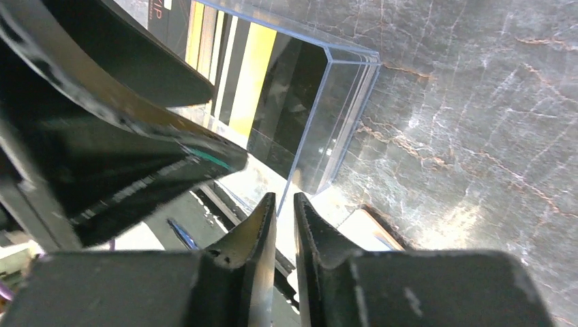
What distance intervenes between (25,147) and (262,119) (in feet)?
0.503

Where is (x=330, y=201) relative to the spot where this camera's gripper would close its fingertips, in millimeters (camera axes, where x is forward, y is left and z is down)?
(56, -31, 8)

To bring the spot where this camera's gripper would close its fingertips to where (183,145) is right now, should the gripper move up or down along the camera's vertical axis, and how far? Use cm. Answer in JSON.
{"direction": "up", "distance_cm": 2.5}

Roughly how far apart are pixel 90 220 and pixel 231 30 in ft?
0.542

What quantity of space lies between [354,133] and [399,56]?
5.0 centimetres

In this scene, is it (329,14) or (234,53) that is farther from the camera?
(234,53)

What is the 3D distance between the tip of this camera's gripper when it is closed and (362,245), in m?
0.078

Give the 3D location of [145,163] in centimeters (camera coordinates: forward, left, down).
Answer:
(11.4, 5.5, 0.0)

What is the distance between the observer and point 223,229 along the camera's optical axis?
0.291 m

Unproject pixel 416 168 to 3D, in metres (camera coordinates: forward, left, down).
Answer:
(0.165, -0.072, 0.002)

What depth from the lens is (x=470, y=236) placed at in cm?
15.7

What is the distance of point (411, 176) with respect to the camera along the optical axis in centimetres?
16.8

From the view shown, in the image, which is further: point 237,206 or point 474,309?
point 237,206

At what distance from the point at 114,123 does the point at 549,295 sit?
0.655 ft

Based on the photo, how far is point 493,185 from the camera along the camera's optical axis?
144mm

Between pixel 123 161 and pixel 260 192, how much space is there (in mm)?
144

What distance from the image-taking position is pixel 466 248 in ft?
0.523

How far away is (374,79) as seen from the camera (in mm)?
166

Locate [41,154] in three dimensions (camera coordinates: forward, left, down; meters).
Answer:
(0.079, 0.066, -0.003)

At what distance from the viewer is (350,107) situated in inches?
6.78

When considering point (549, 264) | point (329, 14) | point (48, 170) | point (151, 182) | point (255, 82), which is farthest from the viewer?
point (255, 82)

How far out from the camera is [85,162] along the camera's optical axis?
0.319 ft

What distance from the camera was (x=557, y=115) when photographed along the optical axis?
124 millimetres

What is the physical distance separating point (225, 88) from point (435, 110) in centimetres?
15.5

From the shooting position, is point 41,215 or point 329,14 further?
point 329,14

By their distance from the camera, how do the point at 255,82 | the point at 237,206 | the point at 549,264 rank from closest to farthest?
the point at 549,264 → the point at 255,82 → the point at 237,206

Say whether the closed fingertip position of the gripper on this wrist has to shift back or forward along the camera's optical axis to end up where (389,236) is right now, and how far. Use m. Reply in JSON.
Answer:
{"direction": "forward", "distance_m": 0.033}
